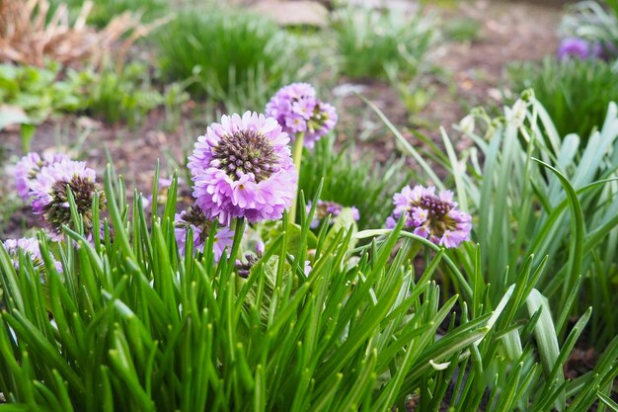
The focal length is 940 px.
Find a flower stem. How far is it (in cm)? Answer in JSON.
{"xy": [296, 163], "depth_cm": 72.2}
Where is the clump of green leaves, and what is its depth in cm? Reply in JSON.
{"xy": [230, 55], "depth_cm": 127.4}
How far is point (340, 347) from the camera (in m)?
0.538
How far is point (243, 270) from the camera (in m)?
0.610
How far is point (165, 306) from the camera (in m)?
0.525
